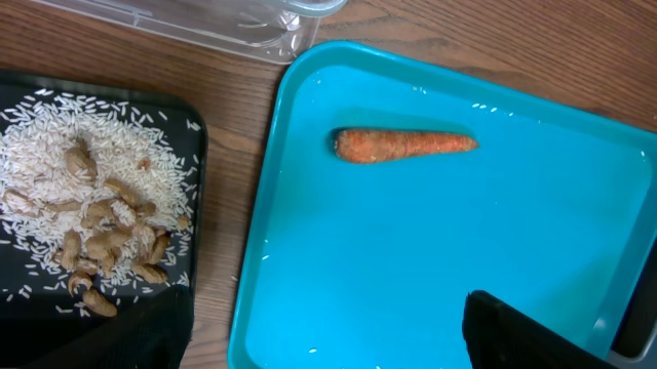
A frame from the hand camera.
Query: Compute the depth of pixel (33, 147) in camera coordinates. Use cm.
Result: Approx. 21.8 centimetres.
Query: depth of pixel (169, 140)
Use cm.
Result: Approx. 23.8 centimetres.
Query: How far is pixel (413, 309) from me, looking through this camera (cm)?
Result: Approx. 32.0 centimetres.
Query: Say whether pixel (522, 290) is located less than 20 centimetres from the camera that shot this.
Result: No.
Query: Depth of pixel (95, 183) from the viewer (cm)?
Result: Approx. 22.3 centimetres.
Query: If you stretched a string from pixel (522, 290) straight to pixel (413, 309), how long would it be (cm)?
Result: Approx. 12.3 centimetres.
